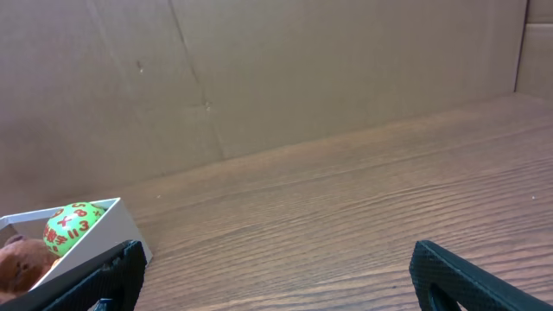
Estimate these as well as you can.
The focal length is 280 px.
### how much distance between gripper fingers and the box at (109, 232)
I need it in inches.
12.2

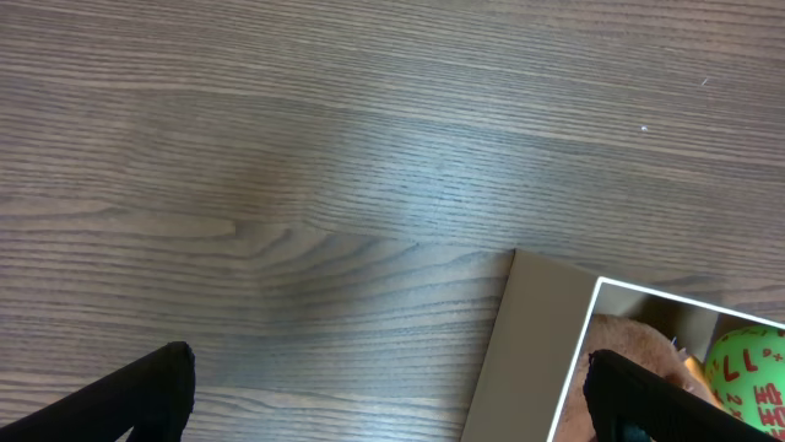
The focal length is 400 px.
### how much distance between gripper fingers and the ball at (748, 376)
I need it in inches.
9.6

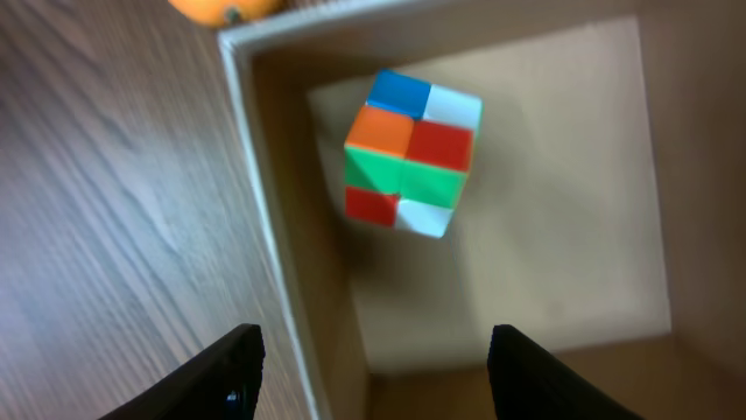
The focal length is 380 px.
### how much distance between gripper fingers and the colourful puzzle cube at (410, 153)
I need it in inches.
3.1

